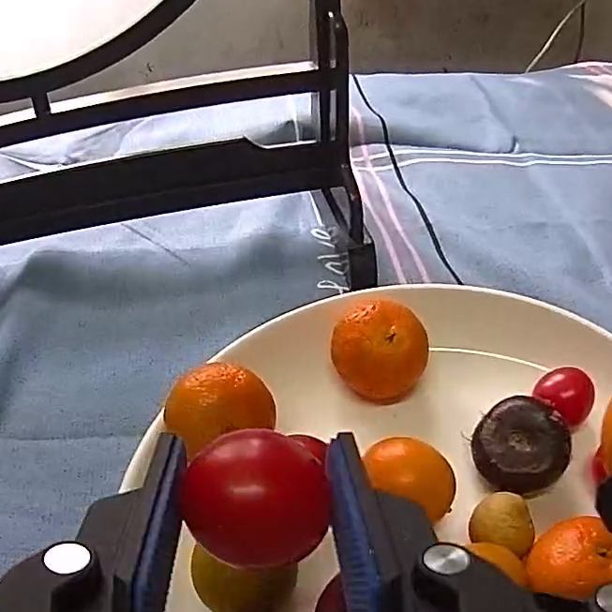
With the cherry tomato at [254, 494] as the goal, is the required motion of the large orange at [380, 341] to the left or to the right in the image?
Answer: left
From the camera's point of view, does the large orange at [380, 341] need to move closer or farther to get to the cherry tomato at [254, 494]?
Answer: closer
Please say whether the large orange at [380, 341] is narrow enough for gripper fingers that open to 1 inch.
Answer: no
